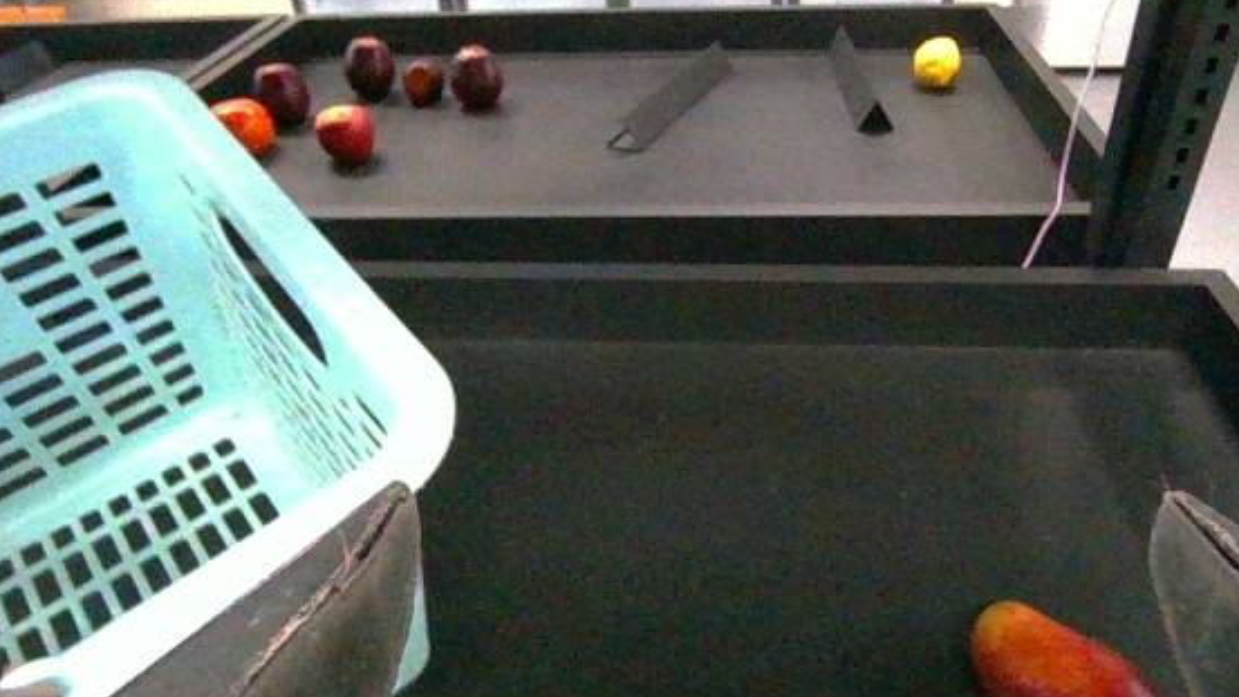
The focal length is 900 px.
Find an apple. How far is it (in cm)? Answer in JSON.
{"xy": [341, 131], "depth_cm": 115.9}
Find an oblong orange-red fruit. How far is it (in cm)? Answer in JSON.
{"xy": [1074, 693], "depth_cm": 47.0}
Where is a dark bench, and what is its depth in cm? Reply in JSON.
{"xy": [843, 413], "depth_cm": 74.3}
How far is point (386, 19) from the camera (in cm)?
153.8
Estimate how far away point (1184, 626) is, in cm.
9.4
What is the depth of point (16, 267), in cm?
44.1
